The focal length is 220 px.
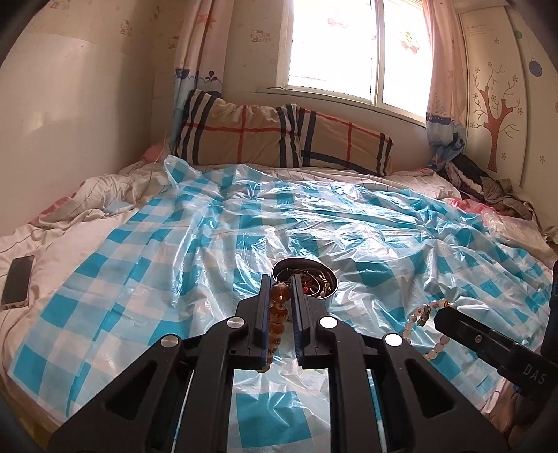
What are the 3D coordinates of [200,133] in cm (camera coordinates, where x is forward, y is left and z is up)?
(92.2, 37.2, 45.1)

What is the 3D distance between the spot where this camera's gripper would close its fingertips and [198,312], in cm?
16.8

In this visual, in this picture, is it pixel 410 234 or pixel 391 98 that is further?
pixel 391 98

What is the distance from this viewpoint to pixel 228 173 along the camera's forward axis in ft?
2.644

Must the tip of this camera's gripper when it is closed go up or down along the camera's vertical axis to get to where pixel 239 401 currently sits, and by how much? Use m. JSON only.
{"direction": "down", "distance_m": 0.117}

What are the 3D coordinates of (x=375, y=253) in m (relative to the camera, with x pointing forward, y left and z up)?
(0.400, -0.199, -0.052)

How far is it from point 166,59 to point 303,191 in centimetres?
119.0

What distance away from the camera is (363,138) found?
1.068 m

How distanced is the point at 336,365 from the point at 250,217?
0.485 meters

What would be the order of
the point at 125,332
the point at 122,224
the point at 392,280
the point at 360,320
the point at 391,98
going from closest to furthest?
the point at 125,332 → the point at 360,320 → the point at 392,280 → the point at 122,224 → the point at 391,98

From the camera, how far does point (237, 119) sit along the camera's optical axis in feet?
3.119

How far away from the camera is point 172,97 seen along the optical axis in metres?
1.003

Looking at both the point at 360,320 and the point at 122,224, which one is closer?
the point at 360,320

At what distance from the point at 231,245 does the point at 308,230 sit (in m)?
0.179

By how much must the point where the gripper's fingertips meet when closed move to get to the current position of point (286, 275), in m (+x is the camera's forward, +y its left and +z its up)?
(0.207, -0.015, -0.042)

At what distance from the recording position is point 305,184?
87.1 cm

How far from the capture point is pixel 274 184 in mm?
833

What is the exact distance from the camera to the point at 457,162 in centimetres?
106.8

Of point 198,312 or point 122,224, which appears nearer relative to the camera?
point 198,312

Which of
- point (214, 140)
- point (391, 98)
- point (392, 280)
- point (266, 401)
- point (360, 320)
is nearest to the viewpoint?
point (266, 401)

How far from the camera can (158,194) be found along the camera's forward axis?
625mm

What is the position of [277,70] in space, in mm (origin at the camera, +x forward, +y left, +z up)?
(1004, 1, 908)

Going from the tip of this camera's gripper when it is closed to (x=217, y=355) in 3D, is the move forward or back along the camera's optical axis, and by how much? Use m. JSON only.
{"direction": "back", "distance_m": 0.069}

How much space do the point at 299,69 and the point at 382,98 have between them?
0.610 metres

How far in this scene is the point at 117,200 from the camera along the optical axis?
1.911ft

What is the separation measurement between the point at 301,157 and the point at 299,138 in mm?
106

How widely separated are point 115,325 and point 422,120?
183.3 cm
